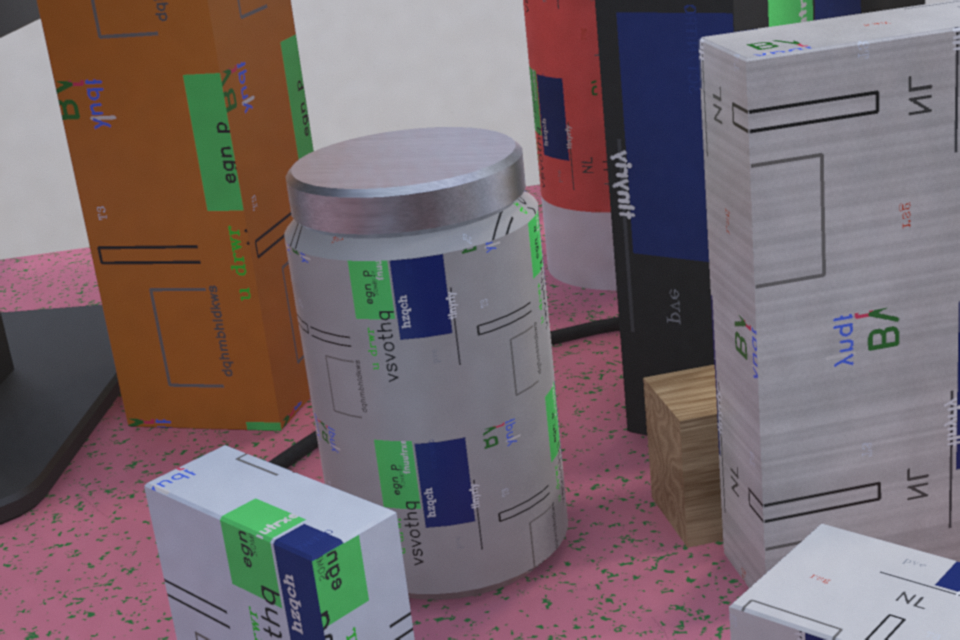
- Estimate the true distance between the jar seen at (x=432, y=348) and point (x=57, y=163).
- 2.702 m
- What is the Euclidean distance between point (x=142, y=299) and point (x=37, y=40)?
- 2.474 m
- Judge whether the jar seen at (x=432, y=348) lies more than 0.2 m away from the camera. Reply YES or NO.
- YES
